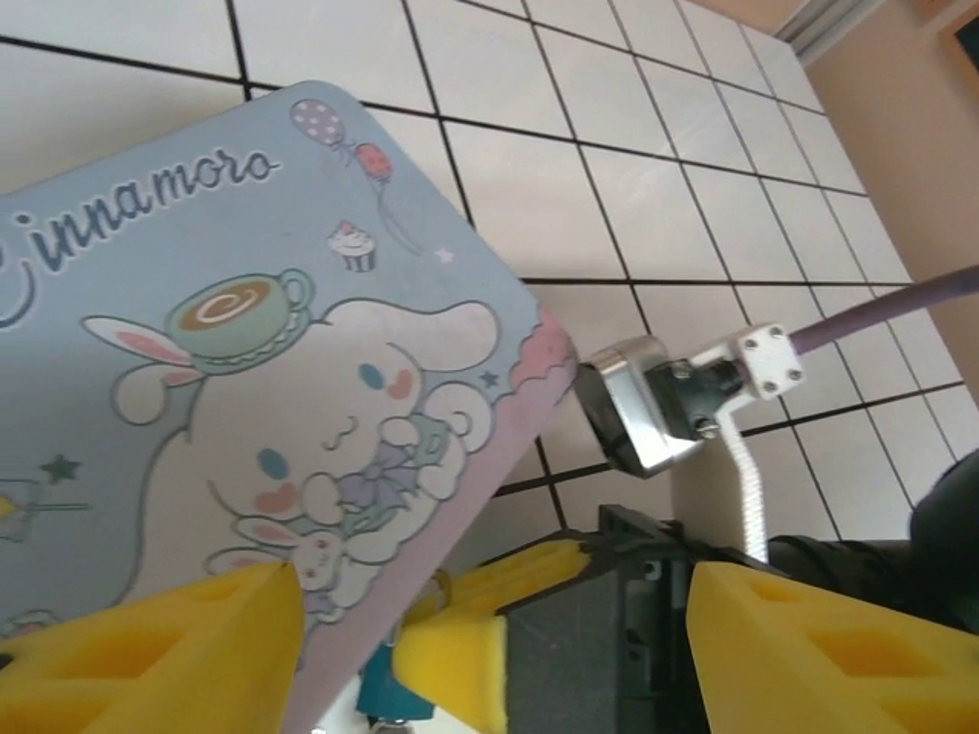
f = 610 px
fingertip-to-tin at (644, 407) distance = 10.2 cm
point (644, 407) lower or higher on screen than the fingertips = higher
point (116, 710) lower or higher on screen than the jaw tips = lower
